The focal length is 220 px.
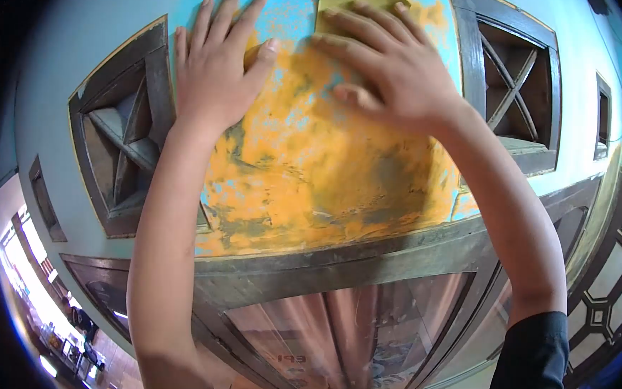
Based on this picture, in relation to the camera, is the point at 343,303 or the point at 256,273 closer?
the point at 256,273

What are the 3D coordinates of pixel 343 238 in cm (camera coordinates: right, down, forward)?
(4.4, 6.1, 29.5)

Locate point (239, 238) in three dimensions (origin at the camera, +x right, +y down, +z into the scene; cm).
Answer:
(-10.2, 6.2, 29.5)

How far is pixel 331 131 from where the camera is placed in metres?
0.232

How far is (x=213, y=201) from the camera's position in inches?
10.61

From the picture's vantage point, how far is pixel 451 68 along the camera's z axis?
189 millimetres

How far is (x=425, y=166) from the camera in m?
0.247

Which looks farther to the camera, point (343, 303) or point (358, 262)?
point (343, 303)

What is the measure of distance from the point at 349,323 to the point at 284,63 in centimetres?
83.6

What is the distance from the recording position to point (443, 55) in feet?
0.603

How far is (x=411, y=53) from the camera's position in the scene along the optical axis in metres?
0.164

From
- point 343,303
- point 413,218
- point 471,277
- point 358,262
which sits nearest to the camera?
point 413,218

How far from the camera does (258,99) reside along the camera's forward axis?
0.710ft

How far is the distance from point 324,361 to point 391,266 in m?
0.954

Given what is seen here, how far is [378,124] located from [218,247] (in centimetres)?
27.6

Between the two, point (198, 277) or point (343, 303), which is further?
point (343, 303)

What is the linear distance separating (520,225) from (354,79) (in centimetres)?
23.3

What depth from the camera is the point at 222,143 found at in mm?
238

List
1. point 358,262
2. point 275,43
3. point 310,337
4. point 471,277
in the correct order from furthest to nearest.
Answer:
point 310,337, point 471,277, point 358,262, point 275,43

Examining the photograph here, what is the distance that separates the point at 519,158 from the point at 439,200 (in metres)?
0.189

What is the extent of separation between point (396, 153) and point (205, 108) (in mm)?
214

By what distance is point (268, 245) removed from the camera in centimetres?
29.8

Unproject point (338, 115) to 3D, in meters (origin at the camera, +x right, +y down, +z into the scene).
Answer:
(0.029, -0.085, 0.225)
